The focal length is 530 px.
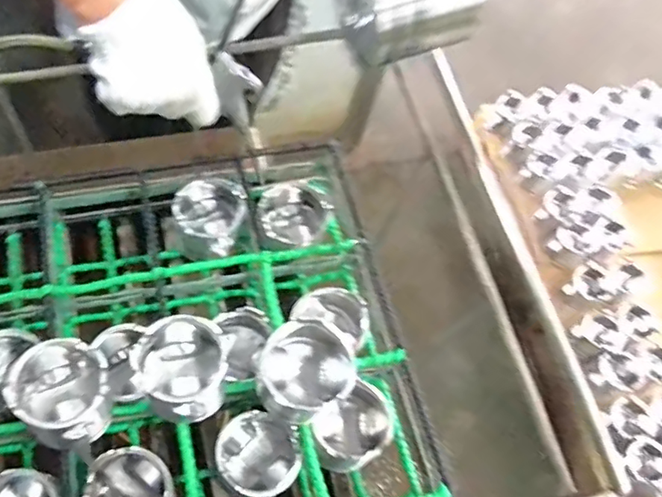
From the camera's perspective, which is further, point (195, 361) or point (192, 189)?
point (192, 189)

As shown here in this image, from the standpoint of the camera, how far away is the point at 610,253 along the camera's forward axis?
4.768 feet

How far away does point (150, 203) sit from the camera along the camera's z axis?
73.1 cm

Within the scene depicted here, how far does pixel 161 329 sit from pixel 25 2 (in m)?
0.850

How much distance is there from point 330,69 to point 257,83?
35.26 inches

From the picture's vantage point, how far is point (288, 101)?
4.669 feet

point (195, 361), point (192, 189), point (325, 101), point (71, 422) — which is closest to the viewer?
point (71, 422)

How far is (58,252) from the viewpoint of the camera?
673 millimetres

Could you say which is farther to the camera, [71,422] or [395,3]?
[71,422]

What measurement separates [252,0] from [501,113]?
106.1 centimetres

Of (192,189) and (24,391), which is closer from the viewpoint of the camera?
(24,391)

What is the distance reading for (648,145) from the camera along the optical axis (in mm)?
1678

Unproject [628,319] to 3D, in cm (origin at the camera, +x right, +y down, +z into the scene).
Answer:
(67.0, 17.9, 137.4)

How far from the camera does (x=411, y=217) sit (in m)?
1.636

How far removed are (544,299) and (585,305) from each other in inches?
42.53

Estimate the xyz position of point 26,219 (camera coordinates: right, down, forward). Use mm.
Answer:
(-435, -44, 695)

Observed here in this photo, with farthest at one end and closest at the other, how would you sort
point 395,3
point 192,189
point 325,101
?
point 325,101 > point 192,189 > point 395,3

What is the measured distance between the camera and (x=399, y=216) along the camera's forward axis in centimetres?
163.9

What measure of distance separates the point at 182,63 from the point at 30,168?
0.385 meters

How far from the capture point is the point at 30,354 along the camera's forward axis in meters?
0.459

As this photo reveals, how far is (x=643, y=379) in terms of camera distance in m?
1.303

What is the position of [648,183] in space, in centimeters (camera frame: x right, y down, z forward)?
(84.4, -15.8, 169.2)

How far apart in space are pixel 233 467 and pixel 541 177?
123.8cm
